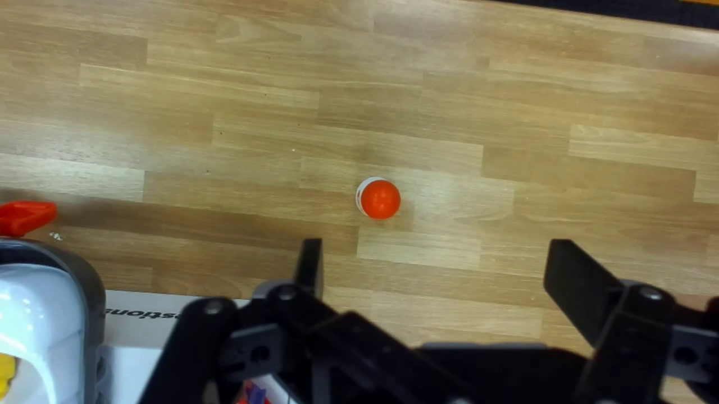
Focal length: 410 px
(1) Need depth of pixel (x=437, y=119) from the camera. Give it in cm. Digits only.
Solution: 34.9
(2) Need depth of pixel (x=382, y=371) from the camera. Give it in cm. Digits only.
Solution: 8.0
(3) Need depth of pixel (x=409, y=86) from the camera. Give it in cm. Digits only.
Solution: 34.6
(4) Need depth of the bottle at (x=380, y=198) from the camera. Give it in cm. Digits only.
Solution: 28.5
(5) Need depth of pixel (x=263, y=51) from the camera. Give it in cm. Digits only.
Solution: 34.0
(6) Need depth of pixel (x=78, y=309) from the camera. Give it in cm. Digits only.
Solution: 20.7
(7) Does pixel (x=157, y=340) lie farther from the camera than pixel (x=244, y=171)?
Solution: No
